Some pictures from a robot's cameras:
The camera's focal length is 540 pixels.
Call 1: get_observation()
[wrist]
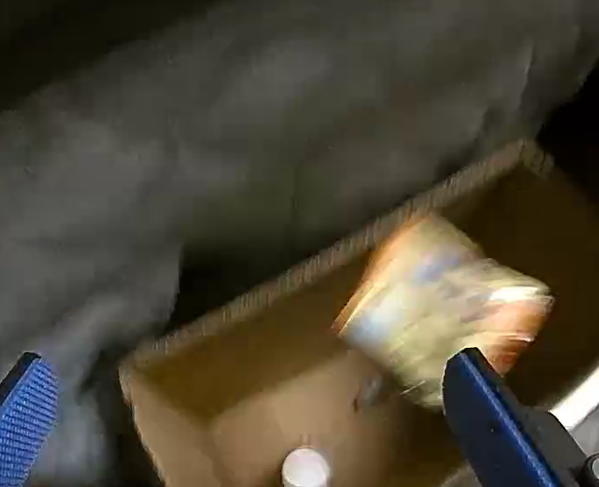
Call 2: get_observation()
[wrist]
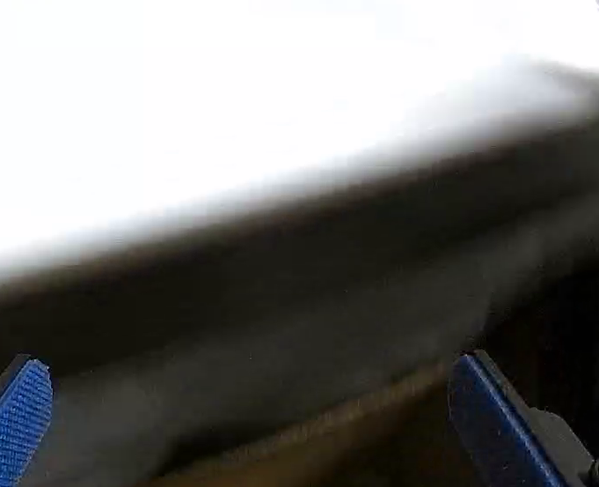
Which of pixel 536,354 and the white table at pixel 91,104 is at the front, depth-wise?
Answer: the white table at pixel 91,104
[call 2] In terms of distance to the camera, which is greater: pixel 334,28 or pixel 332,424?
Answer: pixel 332,424
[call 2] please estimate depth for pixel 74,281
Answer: around 12.2 cm
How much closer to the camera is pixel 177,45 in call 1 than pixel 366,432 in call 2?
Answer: 41.9 cm
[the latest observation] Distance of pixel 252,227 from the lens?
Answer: around 13.8 cm
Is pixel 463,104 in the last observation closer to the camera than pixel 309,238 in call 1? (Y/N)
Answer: Y
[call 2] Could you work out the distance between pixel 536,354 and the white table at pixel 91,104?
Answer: around 42.0 cm
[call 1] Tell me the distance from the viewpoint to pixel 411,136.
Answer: around 27.8 cm
